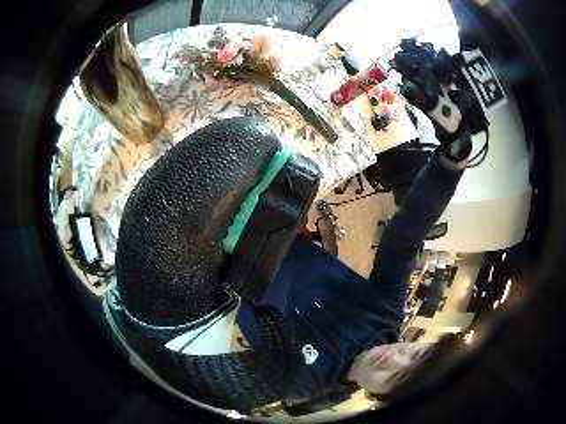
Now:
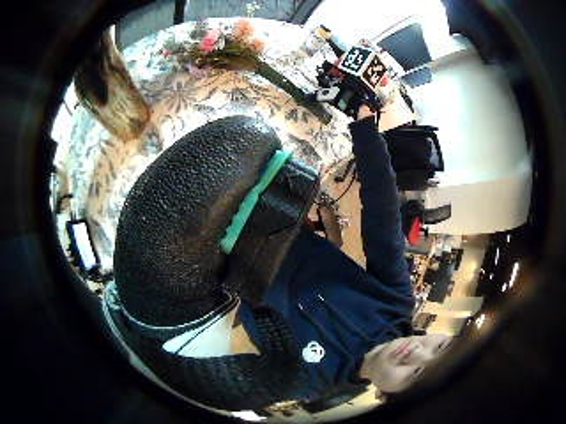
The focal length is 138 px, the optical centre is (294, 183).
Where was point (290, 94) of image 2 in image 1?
[301, 112]
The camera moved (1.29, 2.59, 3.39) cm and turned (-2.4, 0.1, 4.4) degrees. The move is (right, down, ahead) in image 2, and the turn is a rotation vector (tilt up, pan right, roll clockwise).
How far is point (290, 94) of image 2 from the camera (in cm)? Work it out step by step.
Same point in image 1: (301, 112)
Lens distortion: too large to triangulate
Depth ≈ 37.0 cm
